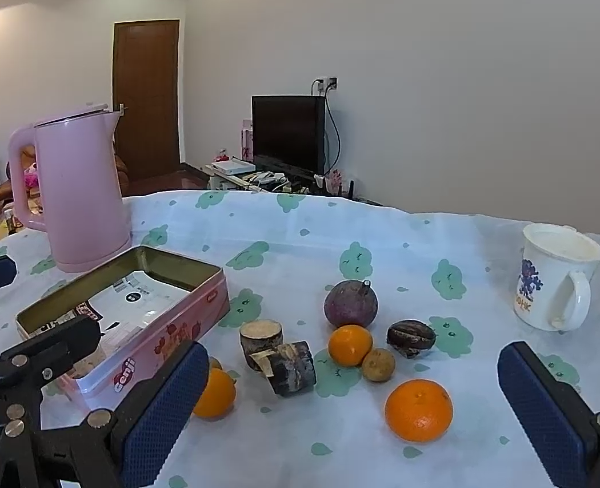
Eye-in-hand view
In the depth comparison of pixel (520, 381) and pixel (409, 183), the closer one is pixel (520, 381).
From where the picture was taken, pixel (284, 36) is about 2090 mm away.
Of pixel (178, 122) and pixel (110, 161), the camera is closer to pixel (110, 161).
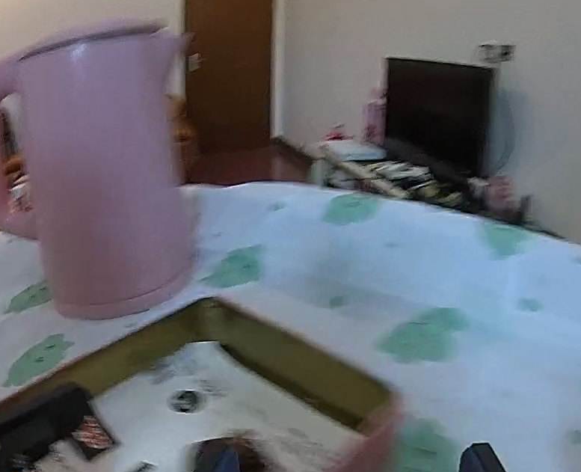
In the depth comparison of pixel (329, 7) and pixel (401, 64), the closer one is pixel (401, 64).
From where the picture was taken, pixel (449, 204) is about 1558 mm away.
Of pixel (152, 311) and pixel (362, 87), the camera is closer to pixel (152, 311).
